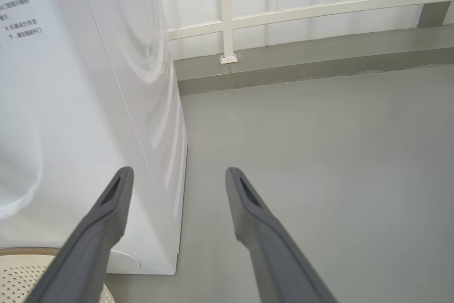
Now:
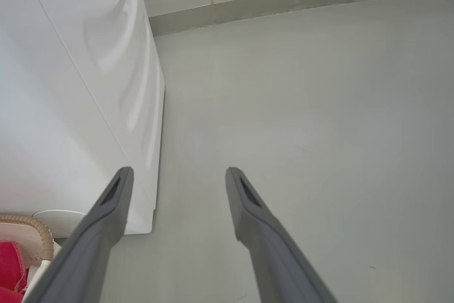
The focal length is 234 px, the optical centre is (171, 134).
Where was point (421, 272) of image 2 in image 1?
out of view
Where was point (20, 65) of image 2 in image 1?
[118, 155]
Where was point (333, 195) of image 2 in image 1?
[334, 252]
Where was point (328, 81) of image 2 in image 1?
[331, 147]
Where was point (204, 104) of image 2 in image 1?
[222, 161]
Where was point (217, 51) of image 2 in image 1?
[234, 113]
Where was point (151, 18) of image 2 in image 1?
[179, 81]
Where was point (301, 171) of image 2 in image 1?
[306, 228]
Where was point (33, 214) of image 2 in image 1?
hidden
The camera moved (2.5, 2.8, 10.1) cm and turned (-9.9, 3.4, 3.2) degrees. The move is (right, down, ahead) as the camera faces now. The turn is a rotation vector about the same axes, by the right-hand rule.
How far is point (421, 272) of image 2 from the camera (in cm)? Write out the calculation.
Same point in image 1: out of view, so can't triangulate
Depth by eye ≈ 28.4 cm
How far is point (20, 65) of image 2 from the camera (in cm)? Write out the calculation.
Same point in image 1: (118, 155)
Lens distortion: small
Without the rotation = (118, 155) rotated by (9.9, -3.4, -3.2) degrees = (103, 118)
Parallax in x = 103 - 20 = 83 px
Pixels from centre = 103 - 171 = -68 px
Depth = (focal length * move right - pixels from centre * move ahead) / parallax = (234 * 2.5 - (-68) * 10.1) / 83 = (585 - (-686.8)) / 83 = 1271.8 / 83 = 15.3 cm
